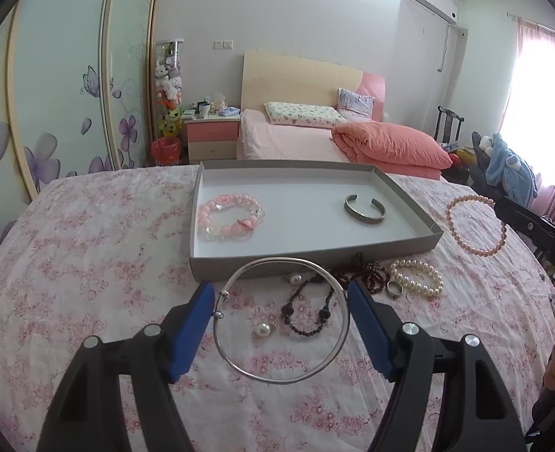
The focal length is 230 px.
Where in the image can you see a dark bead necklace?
(309, 313)

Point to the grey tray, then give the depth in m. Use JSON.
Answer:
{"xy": [295, 225], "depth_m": 0.296}

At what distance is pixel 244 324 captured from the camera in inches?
7.35

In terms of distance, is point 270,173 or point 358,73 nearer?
point 270,173

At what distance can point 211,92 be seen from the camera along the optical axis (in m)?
1.831

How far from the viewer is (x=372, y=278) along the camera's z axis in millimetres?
237

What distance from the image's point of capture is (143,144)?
1720mm

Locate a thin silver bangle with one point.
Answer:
(283, 381)

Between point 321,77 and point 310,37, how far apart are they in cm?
44.0

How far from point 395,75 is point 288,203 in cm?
266.0

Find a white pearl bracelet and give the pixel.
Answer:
(418, 277)

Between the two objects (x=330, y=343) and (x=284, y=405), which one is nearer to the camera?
(x=284, y=405)

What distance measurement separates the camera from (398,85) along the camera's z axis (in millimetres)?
2031

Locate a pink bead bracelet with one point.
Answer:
(230, 217)

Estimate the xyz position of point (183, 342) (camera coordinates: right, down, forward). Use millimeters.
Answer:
(-35, 43, 73)

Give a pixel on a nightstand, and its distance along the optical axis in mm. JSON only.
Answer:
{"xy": [211, 138], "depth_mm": 1791}

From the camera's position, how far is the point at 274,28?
1528 mm

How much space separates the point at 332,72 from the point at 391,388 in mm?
2379

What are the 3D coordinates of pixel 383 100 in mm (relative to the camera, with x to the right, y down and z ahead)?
(1134, -1354, 2030)

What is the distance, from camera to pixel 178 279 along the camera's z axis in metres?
0.213

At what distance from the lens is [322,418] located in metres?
0.126

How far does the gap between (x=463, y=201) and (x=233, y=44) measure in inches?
83.16

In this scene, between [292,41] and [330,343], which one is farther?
[292,41]
